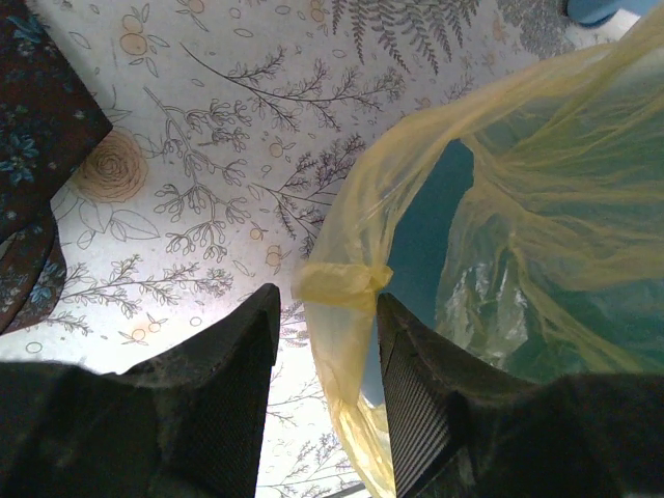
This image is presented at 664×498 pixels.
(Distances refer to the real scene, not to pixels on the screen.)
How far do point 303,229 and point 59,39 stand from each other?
16.5 cm

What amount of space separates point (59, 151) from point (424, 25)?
270mm

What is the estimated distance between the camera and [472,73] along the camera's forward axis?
344 mm

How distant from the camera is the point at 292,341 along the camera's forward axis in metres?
0.278

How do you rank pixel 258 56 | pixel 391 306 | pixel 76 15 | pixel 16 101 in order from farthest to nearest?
pixel 258 56 → pixel 76 15 → pixel 16 101 → pixel 391 306

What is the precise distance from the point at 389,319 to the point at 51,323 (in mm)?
183

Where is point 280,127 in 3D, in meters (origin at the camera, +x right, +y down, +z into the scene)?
(-0.032, -0.083, 0.259)

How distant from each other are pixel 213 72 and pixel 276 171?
0.223 ft

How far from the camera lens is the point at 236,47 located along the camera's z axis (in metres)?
0.240

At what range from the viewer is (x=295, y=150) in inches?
10.47

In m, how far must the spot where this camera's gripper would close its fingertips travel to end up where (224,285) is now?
0.119

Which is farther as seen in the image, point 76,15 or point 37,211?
point 76,15

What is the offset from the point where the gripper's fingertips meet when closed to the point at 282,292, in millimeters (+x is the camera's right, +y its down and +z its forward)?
(-30, 8, 122)

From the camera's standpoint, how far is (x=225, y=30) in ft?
0.774

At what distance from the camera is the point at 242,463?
0.309ft

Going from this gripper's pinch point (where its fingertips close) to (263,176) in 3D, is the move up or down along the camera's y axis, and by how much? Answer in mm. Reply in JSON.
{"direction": "up", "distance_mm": 66}

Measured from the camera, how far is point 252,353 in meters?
0.102

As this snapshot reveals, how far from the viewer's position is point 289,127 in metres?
0.262

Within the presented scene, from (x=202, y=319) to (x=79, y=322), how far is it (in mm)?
65

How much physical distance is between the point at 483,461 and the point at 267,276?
219 millimetres

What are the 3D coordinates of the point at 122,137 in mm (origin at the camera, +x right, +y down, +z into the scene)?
(-111, -64, 215)

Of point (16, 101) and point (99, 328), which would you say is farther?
point (99, 328)

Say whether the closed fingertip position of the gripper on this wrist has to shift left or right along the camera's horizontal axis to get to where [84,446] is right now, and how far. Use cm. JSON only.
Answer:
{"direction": "left", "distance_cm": 2.2}

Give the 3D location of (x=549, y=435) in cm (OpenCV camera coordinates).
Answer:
(2.1, 1.7, 3.9)

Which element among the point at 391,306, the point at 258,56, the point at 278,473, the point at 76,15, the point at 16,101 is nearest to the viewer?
the point at 391,306

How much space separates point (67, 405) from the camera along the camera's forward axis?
36 mm

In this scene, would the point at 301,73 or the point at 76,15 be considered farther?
the point at 301,73
